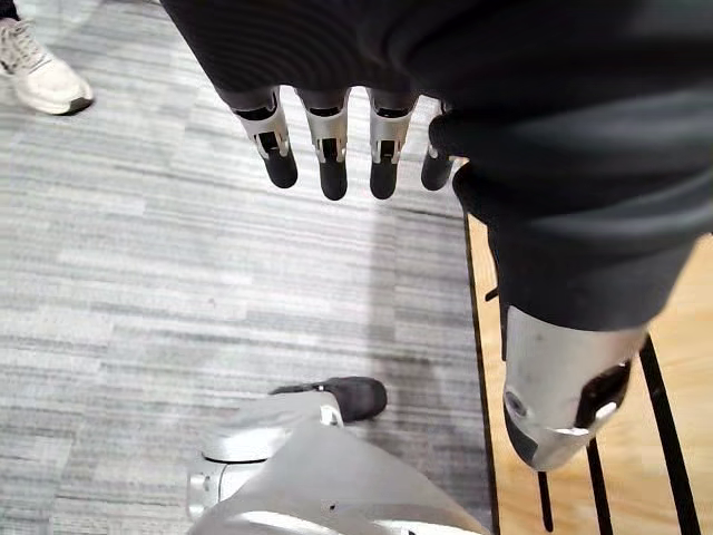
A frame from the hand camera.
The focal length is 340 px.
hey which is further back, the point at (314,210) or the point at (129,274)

The point at (314,210)

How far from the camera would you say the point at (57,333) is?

Approximately 556 mm

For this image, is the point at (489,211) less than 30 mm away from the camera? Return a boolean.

False

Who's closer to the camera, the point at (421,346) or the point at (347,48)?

The point at (347,48)

